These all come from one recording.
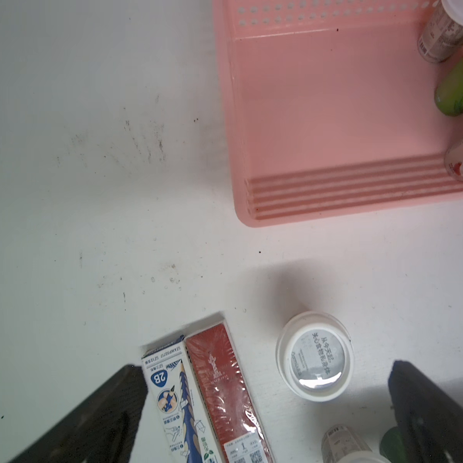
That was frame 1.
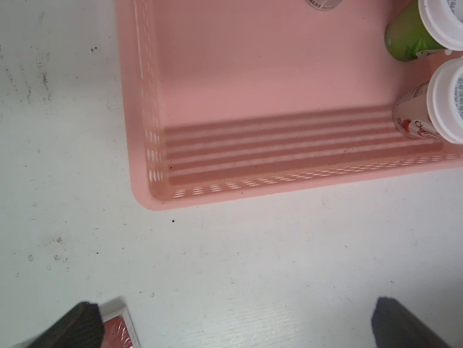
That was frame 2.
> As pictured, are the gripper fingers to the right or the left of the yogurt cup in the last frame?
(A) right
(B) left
(B) left
